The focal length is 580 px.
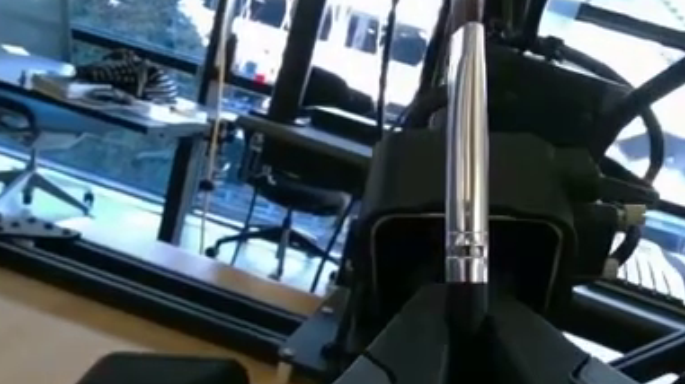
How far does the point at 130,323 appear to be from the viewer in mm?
516

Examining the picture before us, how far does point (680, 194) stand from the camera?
262.8cm

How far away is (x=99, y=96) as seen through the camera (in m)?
1.907

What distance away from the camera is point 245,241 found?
111.56 inches

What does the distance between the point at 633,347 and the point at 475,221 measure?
0.691m

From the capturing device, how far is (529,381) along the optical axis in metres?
0.066

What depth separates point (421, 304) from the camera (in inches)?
3.68

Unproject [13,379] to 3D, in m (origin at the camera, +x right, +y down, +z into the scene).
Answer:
(-0.219, 0.126, 0.409)

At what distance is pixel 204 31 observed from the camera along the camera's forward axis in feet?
10.420

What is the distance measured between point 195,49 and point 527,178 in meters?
3.254

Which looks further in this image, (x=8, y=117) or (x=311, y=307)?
(x=8, y=117)

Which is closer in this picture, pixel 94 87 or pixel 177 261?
pixel 177 261

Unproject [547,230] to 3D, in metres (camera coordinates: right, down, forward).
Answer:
(0.046, 0.009, 0.126)

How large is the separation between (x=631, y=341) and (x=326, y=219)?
2.391 metres

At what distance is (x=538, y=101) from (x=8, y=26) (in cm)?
310.5

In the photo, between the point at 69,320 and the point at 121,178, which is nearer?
the point at 69,320

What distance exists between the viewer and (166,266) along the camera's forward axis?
0.597 m
